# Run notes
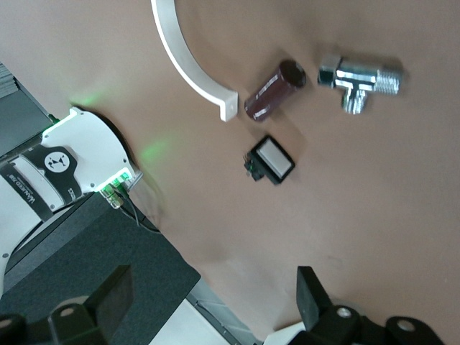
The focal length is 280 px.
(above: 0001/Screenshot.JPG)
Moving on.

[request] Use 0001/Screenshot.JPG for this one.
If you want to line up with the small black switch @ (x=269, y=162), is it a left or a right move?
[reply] Right.
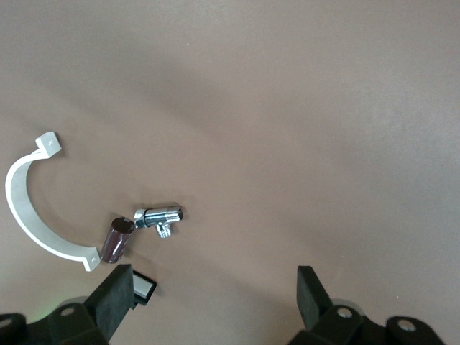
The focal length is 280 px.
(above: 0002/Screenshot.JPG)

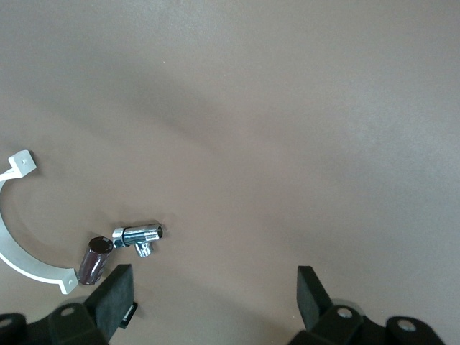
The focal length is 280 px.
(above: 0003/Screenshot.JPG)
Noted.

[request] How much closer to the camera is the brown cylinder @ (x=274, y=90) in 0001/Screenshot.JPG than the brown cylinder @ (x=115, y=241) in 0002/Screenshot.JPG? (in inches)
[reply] 4.5 in.
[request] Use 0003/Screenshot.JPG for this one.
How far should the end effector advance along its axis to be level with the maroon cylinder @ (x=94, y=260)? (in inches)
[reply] Roughly 7.0 in.
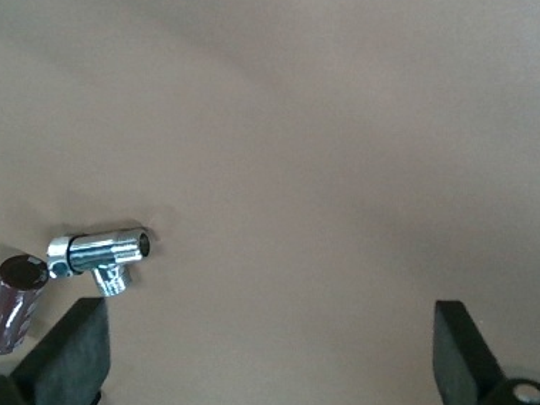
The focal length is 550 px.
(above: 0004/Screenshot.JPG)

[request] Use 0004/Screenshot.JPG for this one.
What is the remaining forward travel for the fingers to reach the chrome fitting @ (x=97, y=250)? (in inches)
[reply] Roughly 6.3 in.
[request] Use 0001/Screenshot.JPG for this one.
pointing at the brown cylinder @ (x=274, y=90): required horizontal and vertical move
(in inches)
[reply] 1.9 in to the right, then 5.1 in up.
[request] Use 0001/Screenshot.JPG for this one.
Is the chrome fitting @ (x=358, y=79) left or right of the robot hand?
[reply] Right.
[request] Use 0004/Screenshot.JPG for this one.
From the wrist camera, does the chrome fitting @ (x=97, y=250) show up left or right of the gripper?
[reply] Left.
